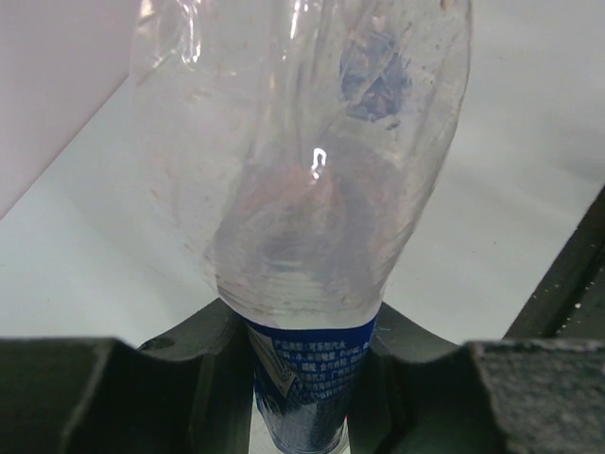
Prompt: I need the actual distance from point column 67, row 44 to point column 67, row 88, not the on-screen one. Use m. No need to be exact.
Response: 0.07 m

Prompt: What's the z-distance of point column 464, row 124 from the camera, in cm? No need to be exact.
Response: 45 cm

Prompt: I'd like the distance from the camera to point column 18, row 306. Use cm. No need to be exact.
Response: 55 cm

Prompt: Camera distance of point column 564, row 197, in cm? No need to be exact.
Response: 40 cm

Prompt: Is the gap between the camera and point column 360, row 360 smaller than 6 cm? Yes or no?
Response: no

